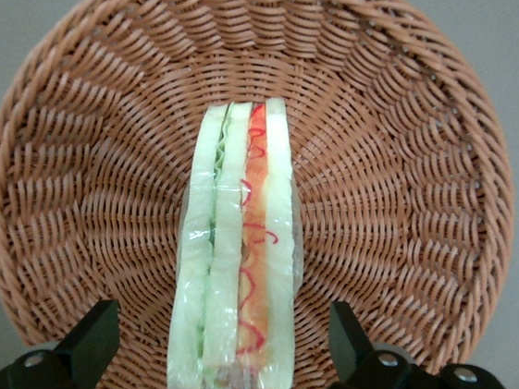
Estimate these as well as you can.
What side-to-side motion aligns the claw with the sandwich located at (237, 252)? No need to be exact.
5 millimeters right

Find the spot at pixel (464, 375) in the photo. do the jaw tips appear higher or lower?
higher

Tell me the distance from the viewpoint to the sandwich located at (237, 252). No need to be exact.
152 millimeters

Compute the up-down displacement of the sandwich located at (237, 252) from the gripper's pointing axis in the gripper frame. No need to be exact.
28 millimeters up

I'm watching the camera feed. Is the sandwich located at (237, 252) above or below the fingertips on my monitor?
above

